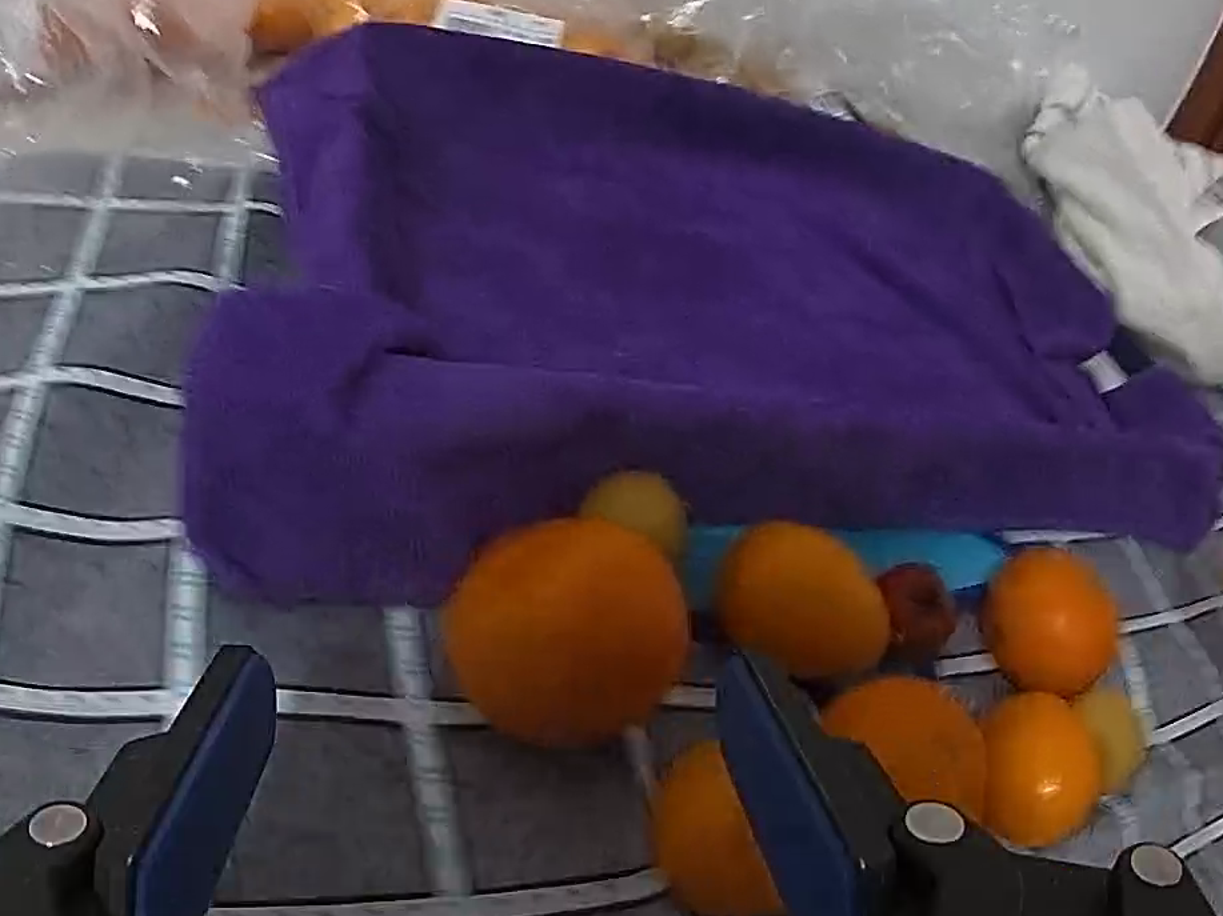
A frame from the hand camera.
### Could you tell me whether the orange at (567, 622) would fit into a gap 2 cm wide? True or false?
false

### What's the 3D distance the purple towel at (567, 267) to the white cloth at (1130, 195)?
36.6 cm

